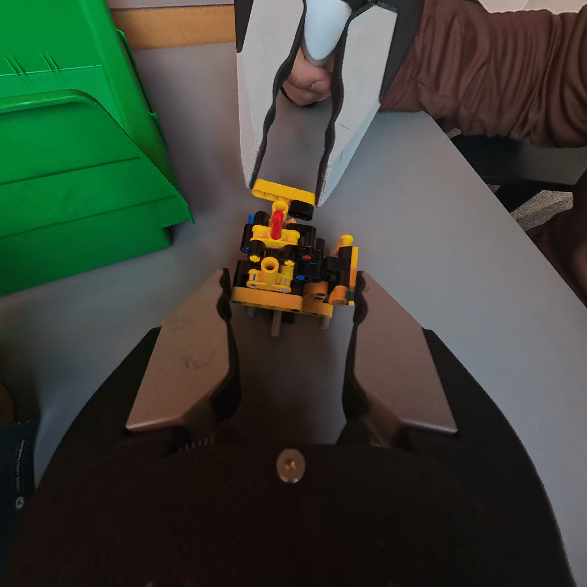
what is distance between the spot at pixel (382, 165) and the spot at pixel (326, 50)
Answer in inches.
They're about 3.8 in apart.
checking depth order, the spot at pixel (402, 11) or the spot at pixel (474, 426) nearer the camera?
Looks like the spot at pixel (474, 426).
Estimate the camera's range to the spot at pixel (427, 96). Answer in inches.
Depth: 9.7 in.
